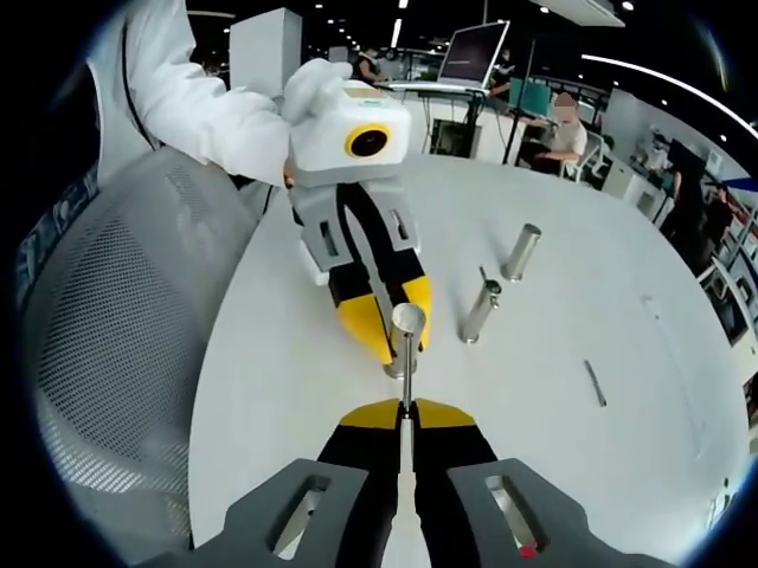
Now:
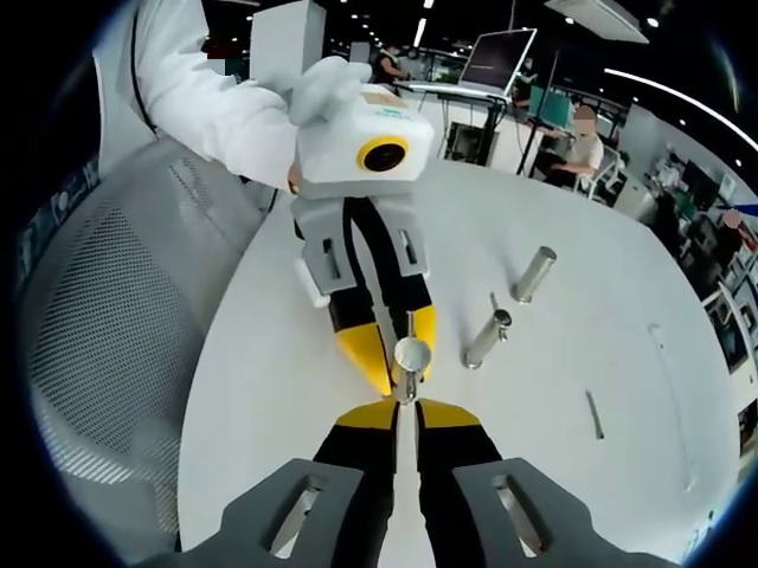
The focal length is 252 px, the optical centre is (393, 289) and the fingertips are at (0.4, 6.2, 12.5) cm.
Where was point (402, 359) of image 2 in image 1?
[399, 322]
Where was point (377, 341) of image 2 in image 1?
[375, 311]
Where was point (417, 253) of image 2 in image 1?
[408, 230]
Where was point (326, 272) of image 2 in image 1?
[324, 251]
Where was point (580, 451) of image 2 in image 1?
[583, 420]
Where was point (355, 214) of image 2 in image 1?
[348, 199]
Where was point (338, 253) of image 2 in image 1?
[334, 233]
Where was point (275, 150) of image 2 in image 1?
[269, 147]
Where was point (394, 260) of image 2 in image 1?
[387, 237]
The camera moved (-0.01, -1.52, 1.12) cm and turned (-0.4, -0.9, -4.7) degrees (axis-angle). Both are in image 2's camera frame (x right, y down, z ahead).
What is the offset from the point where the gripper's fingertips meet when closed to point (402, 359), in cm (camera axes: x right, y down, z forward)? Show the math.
In image 1: (399, 322)
Lens distortion: small
Without the rotation = (399, 322) rotated by (0.4, 0.9, 4.7) degrees = (400, 321)
Parallax in y = 321 − 359 = -38 px
Pixels from centre = 321 − 289 = 32 px
Depth = (focal length × move down − pixels from centre × move ahead) / parallax = (252 × (-1.52) − 32 × 1.12) / (-38) = (-383.04 − 35.84) / (-38) = -418.88 / (-38) = 11.0 cm
Right of the camera = (x − centre x) × depth / focal length = (402 − 393) × 11.0 / 252 = 0.4 cm
Down from the camera = (y − centre y) × depth / focal length = (359 − 289) × 11.0 / 252 = 3.1 cm
From the fingertips = (right, down, depth) − fingertips = (0.4, 3.1, 11.0) − (0.4, 6.2, 12.5) = (0.0, -3.1, -1.5) cm
If I closed now, would that point be between the fingertips? no
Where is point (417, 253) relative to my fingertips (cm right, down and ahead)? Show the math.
In image 1: (408, 230)
Lens distortion: too large to triangulate
Depth ≈ 16.5 cm
Right of the camera = (x − centre x) × depth / focal length = (417 − 393) × 16.5 / 252 = 1.6 cm
Down from the camera = (y − centre y) × depth / focal length = (253 − 289) × 16.5 / 252 = -2.4 cm
From the fingertips = (right, down, depth) − fingertips = (1.6, -2.4, 16.5) − (0.4, 6.2, 12.5) = (1.2, -8.6, 4.0) cm
If I closed now, would that point be between the fingertips? no
